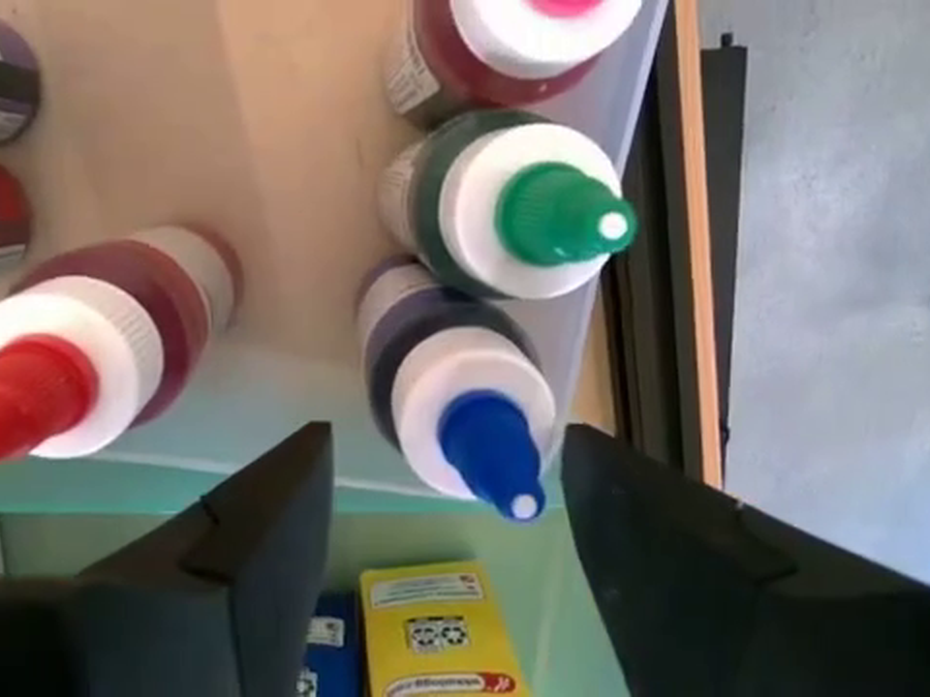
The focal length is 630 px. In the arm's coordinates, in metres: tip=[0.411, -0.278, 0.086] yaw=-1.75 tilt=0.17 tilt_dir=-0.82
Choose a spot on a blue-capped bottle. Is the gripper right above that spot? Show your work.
Blue-capped bottle: at (454, 395)
Going straight down, the gripper lands at: (455, 450)
Gap right in the picture ≈ -0.002 m
Gap up in the picture ≈ 0.011 m
Picture right, in the arm's axes = (cos(yaw), sin(yaw)) = (cos(-1.75), sin(-1.75)) = (-0.178, -0.984)
Picture up, in the arm's axes = (-sin(yaw), cos(yaw)) = (0.984, -0.178)
Move = gap right × picture right + gap up × picture up = -0.002 × (-0.178, -0.984) + 0.011 × (0.984, -0.178) = (0.011, 0.000) m
Goal = tip + move = (0.411, -0.278) + (0.011, 0.000) = (0.422, -0.278) m
Distance to move = √(0.011² + 0.000²) = 0.011 m
Lined up (within 0.02 m)? 0.011 < 0.02, so yes
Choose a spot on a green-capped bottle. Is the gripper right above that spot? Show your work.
Green-capped bottle: at (524, 204)
Going straight down, the gripper lands at: (455, 450)
Gap right in the picture ≈ 0.007 m
Gap up in the picture ≈ 0.042 m
Picture right, in the arm's axes = (cos(yaw), sin(yaw)) = (cos(-1.75), sin(-1.75)) = (-0.178, -0.984)
Picture up, in the arm's axes = (-sin(yaw), cos(yaw)) = (0.984, -0.178)
Move = gap right × picture right + gap up × picture up = 0.007 × (-0.178, -0.984) + 0.042 × (0.984, -0.178) = (0.040, -0.014) m
Goal = tip + move = (0.411, -0.278) + (0.040, -0.014) = (0.451, -0.292) m
Distance to move = √(0.040² + (-0.014)²) = 0.042 m
Lined up (within 0.02 m)? 0.042 ≥ 0.02, so no
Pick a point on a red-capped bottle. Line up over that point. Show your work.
Red-capped bottle: at (68, 378)
Going straight down, the gripper lands at: (455, 450)
Gap right in the picture ≈ -0.059 m
Gap up in the picture ≈ 0.017 m
Picture right, in the arm's axes = (cos(yaw), sin(yaw)) = (cos(-1.75), sin(-1.75)) = (-0.178, -0.984)
Picture up, in the arm's axes = (-sin(yaw), cos(yaw)) = (0.984, -0.178)
Move = gap right × picture right + gap up × picture up = -0.059 × (-0.178, -0.984) + 0.017 × (0.984, -0.178) = (0.027, 0.055) m
Goal = tip + move = (0.411, -0.278) + (0.027, 0.055) = (0.438, -0.223) m
Distance to move = √(0.027² + 0.055²) = 0.061 m
Lined up before moving (within 0.02 m)? 0.061 ≥ 0.02, so no
